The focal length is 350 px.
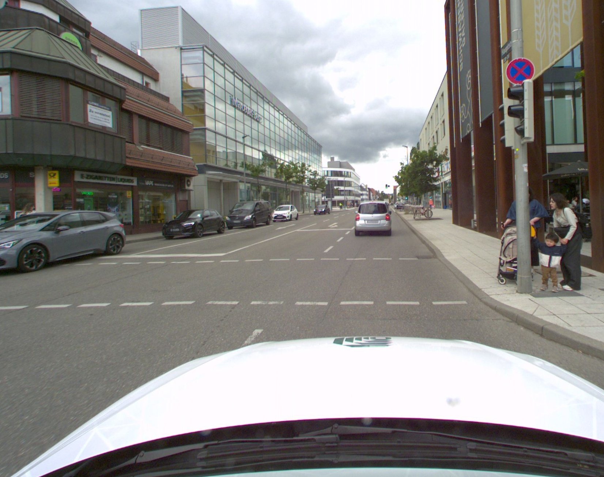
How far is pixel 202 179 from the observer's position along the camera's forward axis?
1382 inches

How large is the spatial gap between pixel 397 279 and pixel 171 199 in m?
21.8

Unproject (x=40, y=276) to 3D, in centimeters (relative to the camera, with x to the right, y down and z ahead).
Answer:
(-596, 81, 949)

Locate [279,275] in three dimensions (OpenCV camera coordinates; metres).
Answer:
(-0.40, 0.74, 7.78)

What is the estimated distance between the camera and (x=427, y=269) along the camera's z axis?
7.49 metres

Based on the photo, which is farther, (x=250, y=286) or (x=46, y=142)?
(x=46, y=142)

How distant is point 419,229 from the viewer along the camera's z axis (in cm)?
1613

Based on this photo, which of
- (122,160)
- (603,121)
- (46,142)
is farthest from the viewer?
(122,160)

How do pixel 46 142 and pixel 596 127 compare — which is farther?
pixel 46 142

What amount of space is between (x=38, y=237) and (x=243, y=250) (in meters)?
5.22

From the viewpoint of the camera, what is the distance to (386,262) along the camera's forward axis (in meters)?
8.68

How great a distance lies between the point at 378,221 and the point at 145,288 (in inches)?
385

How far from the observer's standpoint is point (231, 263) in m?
9.74

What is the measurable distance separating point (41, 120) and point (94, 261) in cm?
790

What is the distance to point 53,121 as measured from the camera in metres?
15.8

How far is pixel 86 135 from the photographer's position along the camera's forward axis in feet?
55.3

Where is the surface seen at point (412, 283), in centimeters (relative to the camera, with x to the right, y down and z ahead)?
(207, 83, 642)

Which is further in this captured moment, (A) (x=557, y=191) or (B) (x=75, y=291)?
(B) (x=75, y=291)

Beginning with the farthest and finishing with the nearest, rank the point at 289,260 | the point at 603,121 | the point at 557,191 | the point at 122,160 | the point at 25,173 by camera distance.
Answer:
the point at 122,160 → the point at 25,173 → the point at 289,260 → the point at 603,121 → the point at 557,191

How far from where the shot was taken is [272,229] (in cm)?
2099

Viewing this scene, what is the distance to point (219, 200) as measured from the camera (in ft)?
139

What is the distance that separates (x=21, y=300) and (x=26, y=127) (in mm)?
11457

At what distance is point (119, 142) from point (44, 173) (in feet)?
11.0
